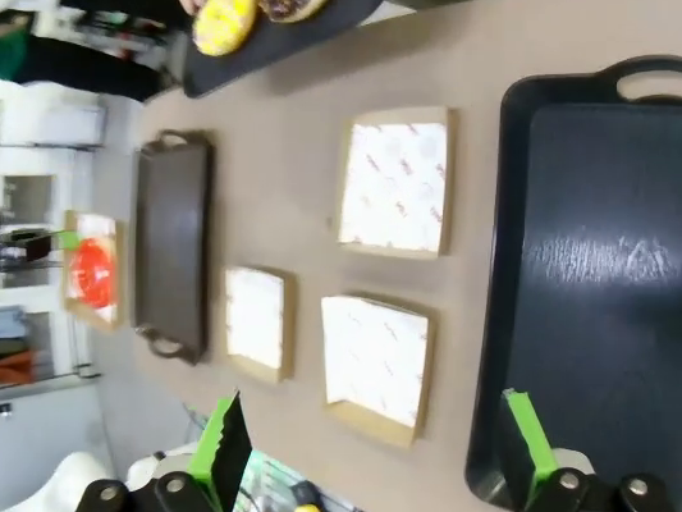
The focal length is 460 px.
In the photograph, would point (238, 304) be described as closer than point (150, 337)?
Yes

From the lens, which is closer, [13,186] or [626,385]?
[626,385]

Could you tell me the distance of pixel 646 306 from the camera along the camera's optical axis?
310 millimetres

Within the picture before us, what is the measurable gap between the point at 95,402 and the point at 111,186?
1.869 meters

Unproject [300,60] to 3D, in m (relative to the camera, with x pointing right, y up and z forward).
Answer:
(-0.055, 0.253, 0.568)

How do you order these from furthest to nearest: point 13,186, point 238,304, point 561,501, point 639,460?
point 13,186 → point 238,304 → point 639,460 → point 561,501

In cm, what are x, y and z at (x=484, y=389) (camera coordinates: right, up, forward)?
(12.8, -12.0, 39.1)

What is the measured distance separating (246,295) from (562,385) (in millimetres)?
424

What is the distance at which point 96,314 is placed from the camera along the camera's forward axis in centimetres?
53.6

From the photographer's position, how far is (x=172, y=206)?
0.807 metres

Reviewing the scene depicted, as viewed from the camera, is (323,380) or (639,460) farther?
(323,380)

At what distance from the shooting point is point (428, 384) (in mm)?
452

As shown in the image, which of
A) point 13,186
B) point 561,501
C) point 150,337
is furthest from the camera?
point 13,186

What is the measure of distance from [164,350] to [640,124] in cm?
83.3

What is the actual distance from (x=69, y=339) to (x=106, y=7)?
9.201 ft

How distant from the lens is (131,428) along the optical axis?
125.17 inches

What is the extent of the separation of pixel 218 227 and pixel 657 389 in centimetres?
62.0

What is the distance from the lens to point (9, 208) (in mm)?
2964

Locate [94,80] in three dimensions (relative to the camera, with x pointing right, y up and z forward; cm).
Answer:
(-134.4, 95.9, 215.7)

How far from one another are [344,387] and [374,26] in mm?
417

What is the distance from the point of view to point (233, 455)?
116mm

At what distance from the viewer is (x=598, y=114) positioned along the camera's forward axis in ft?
1.088

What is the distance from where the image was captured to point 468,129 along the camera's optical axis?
418 millimetres
